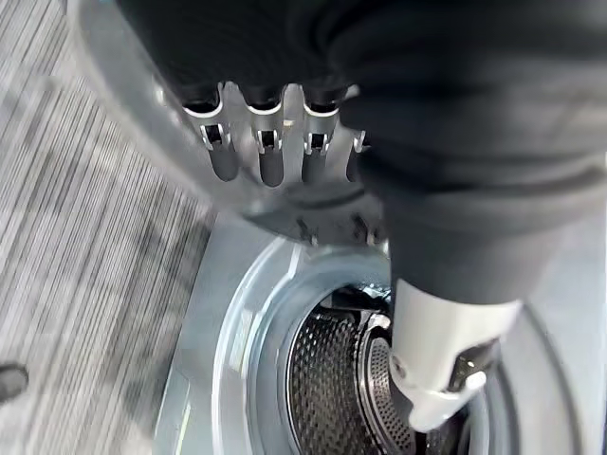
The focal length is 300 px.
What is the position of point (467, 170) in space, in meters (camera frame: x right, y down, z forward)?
(0.028, -0.013, 0.051)

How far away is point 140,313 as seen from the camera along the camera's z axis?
0.59 metres

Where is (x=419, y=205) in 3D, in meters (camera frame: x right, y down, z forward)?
(0.023, -0.008, 0.058)

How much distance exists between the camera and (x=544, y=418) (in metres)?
0.20

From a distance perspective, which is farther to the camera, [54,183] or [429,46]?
[54,183]

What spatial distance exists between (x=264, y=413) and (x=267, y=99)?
0.44m

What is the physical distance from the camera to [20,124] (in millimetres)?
479

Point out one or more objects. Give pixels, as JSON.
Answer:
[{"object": "ribbed drum", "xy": [332, 379]}]

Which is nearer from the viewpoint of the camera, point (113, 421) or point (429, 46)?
point (429, 46)

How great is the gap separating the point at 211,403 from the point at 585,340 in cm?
49.0

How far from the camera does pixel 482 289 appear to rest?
2.45 inches

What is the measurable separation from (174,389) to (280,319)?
0.31 meters

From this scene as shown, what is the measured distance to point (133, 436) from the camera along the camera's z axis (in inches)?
22.57

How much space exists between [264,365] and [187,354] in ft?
0.69

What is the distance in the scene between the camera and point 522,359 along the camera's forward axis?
21.7 centimetres

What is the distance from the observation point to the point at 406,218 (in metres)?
0.06

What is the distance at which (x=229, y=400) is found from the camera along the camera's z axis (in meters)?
0.46

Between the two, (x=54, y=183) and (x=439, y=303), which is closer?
(x=439, y=303)
